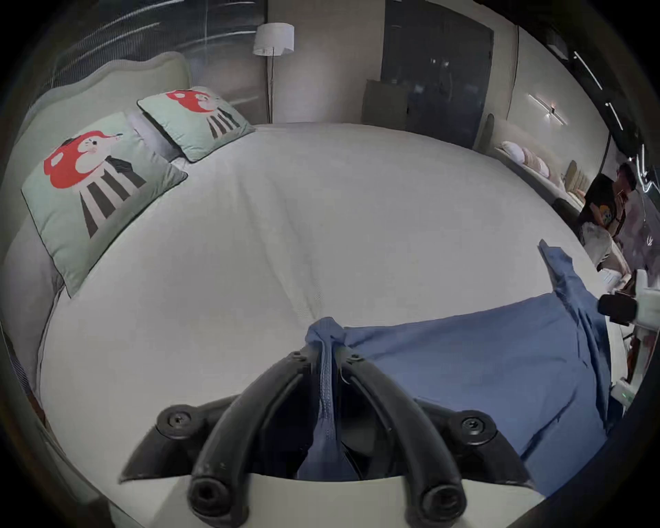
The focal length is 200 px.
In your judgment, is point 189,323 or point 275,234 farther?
point 275,234

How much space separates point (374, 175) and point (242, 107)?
189.5 centimetres

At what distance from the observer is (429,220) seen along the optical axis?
0.899ft

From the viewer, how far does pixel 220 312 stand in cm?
16.6

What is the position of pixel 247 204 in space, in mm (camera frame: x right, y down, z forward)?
(-134, -97, 289)

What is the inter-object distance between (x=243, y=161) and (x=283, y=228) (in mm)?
340

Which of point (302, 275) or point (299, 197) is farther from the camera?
point (299, 197)

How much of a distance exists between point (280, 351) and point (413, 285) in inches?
5.70

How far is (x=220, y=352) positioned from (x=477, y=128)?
3.271 meters

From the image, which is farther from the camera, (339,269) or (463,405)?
(339,269)

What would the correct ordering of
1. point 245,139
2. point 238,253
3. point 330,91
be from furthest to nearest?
point 330,91 > point 245,139 > point 238,253

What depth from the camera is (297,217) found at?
263 mm

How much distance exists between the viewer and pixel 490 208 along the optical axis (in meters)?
0.328

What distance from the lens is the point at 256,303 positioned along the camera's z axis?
0.175m

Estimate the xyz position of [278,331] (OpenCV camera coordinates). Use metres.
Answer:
(-0.045, 0.058, 0.159)

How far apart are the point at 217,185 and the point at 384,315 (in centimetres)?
39.5

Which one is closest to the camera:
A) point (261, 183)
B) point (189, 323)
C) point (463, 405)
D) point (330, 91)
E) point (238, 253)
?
point (463, 405)

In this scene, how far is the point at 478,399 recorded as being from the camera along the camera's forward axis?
113mm

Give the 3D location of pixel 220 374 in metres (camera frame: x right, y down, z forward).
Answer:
(-0.092, 0.092, 0.130)

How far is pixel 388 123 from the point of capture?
4.307 ft

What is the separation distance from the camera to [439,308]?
17.2 centimetres

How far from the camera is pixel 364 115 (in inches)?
52.16

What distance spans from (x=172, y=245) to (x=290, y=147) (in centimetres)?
44.3
